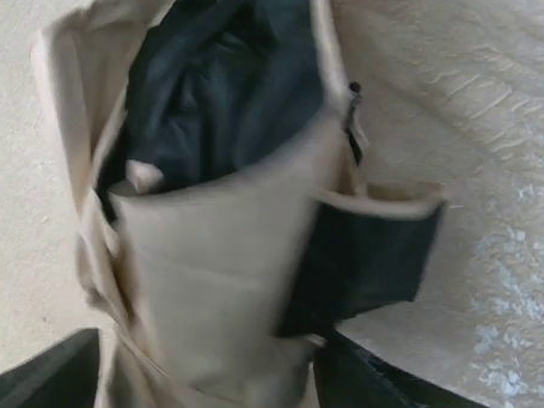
Out of the spot at (487, 139) and the spot at (165, 357), the one further from the camera is the spot at (487, 139).
The estimated depth of the spot at (466, 371) from the camera is 16.2 centimeters.
Measured from the camera, the spot at (211, 376) is 12.2 centimeters away.
Measured point to point, the spot at (402, 105) and the spot at (539, 14) are 4.0 centimeters apart.
